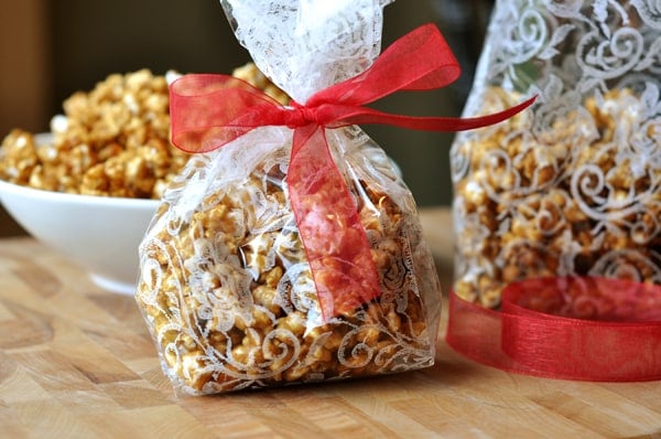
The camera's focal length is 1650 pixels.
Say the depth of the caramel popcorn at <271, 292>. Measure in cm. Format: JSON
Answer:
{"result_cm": 66.3}
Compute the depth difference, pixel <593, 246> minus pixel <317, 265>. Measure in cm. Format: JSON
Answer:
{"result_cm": 11.6}
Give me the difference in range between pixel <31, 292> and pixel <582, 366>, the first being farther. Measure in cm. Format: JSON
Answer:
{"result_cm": 13.5}
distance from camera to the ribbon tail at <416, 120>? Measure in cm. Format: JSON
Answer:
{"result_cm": 68.6}
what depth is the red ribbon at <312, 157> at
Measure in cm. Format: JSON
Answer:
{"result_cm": 67.8}
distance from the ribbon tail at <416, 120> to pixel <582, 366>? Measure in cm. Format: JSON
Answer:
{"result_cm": 12.6}
